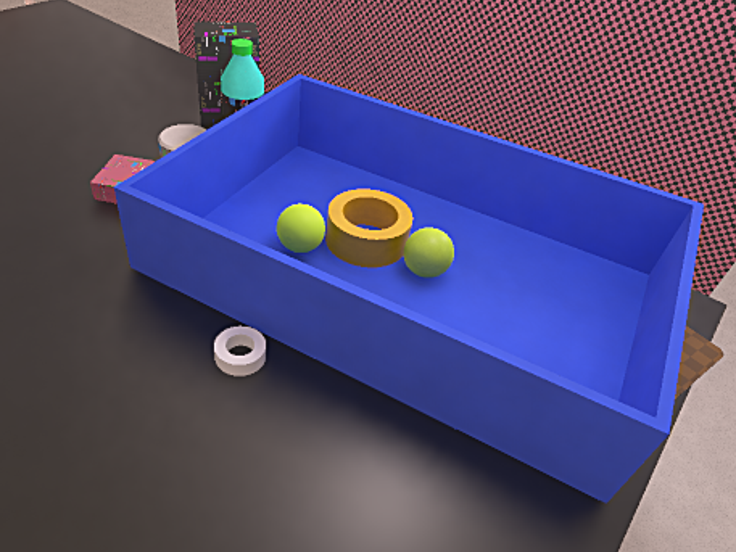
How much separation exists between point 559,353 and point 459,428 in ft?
0.588

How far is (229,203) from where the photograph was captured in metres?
0.838

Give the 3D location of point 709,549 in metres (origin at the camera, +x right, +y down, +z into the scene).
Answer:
(0.774, 0.626, 1.343)

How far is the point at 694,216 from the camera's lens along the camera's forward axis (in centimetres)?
74.0

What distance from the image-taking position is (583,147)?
1.197 meters

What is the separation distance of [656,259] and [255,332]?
556mm

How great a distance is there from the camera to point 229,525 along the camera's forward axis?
0.489m

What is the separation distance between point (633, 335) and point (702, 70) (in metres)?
0.552

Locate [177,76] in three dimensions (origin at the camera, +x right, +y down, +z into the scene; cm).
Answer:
(-38.2, -39.9, 114.3)

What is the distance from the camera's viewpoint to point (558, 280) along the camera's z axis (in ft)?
2.626

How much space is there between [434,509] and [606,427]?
16.9 centimetres

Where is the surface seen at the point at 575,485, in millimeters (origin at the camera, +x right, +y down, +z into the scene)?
(200, 204, 564)

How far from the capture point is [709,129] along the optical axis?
1057 mm

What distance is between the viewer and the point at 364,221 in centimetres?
83.6

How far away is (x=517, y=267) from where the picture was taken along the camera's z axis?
0.810m

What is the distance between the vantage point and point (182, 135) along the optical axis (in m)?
0.906

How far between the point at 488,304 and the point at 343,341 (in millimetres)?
231
